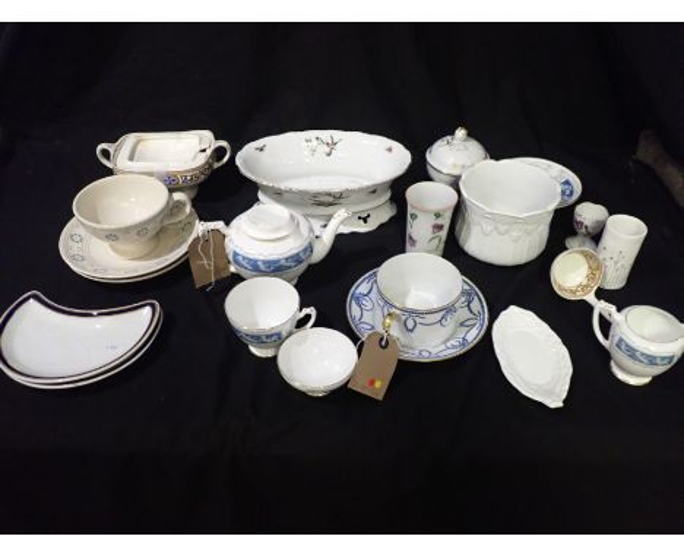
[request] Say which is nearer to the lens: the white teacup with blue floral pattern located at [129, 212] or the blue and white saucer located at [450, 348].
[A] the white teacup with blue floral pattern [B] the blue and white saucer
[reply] [B]
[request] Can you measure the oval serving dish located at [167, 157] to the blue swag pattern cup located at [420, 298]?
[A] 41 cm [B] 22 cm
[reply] [A]
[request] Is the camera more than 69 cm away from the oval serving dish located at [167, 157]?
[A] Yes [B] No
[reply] [A]
